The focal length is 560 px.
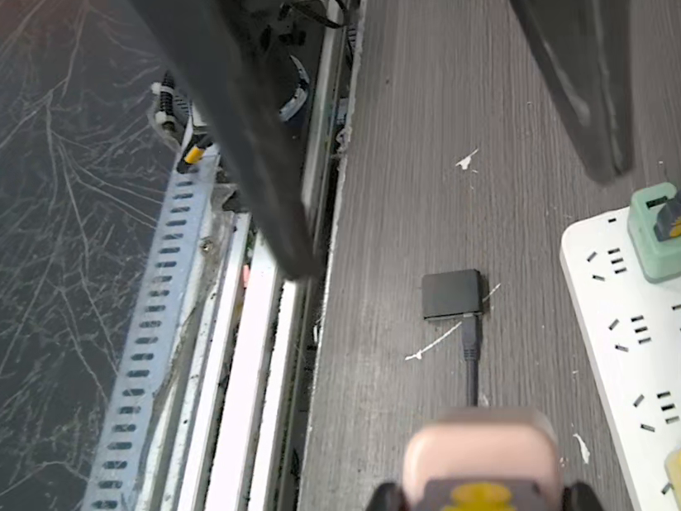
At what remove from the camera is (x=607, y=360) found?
0.30 metres

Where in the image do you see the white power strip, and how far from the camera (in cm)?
[617, 309], 30.7 cm

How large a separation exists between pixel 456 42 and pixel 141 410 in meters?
0.35

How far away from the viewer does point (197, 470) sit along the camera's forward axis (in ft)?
1.37

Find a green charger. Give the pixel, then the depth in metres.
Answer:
[669,261], 0.277 metres

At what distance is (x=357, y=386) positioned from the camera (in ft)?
1.29

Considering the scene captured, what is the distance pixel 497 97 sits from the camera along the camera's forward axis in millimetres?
425

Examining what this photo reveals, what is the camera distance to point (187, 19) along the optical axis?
10.7 cm

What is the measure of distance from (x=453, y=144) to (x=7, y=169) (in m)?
0.42

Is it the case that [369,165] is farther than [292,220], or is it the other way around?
[369,165]

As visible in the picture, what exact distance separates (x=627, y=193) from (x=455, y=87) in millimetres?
166

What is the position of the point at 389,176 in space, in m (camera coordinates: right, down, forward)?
(0.041, -0.059, 0.440)

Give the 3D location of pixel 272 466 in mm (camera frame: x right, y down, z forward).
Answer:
(-37, 125, 400)

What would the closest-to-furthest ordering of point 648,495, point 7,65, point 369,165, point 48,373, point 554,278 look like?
1. point 648,495
2. point 554,278
3. point 369,165
4. point 48,373
5. point 7,65

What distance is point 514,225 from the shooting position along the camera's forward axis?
383 mm

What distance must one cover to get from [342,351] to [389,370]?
37 mm

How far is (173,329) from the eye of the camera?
0.47 meters

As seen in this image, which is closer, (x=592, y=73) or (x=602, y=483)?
(x=592, y=73)

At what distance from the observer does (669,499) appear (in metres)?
0.27
